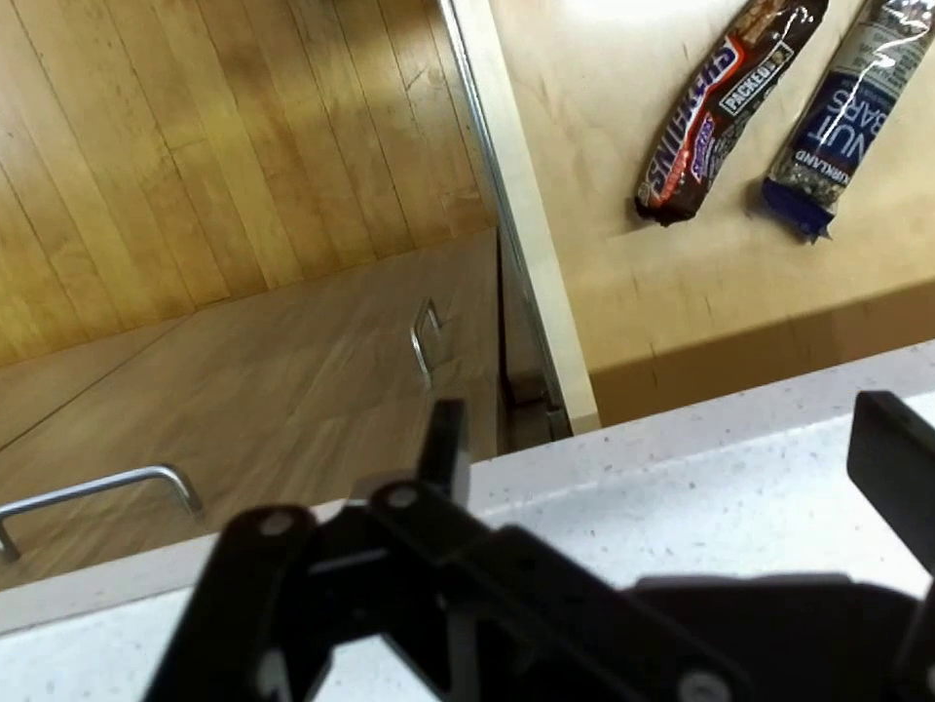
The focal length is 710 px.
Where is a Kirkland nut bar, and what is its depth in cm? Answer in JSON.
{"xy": [851, 118], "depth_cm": 34.3}
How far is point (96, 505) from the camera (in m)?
0.413
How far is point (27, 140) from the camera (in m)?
0.992
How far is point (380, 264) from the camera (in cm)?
99.7
